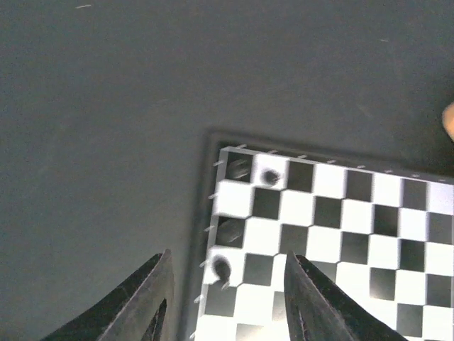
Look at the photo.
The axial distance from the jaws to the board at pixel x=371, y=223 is 6 inches.
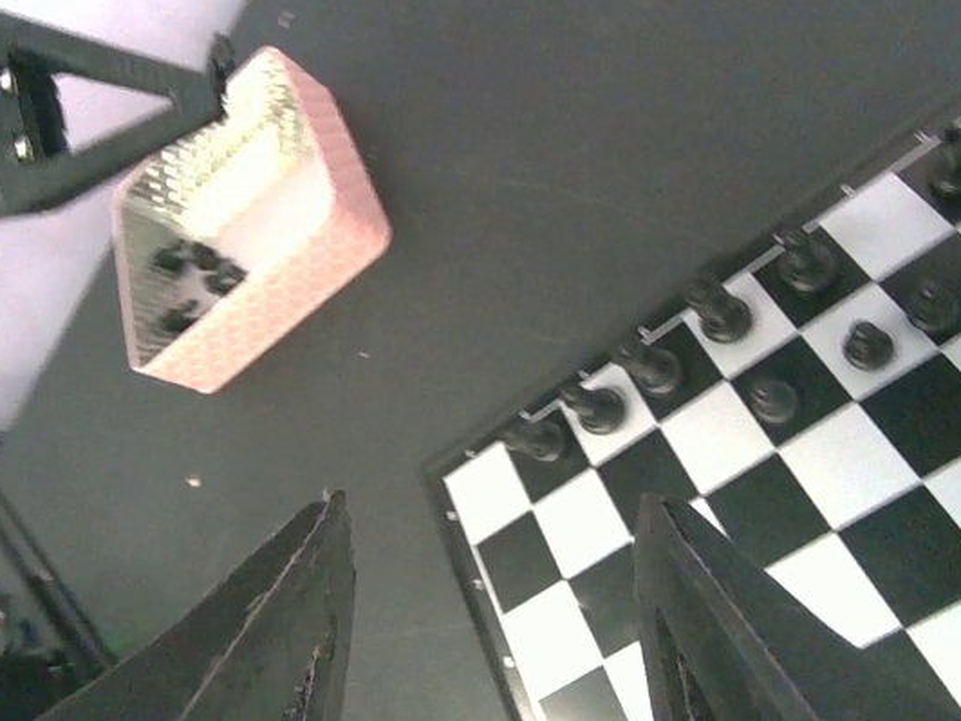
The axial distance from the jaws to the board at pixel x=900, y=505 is 4 inches.
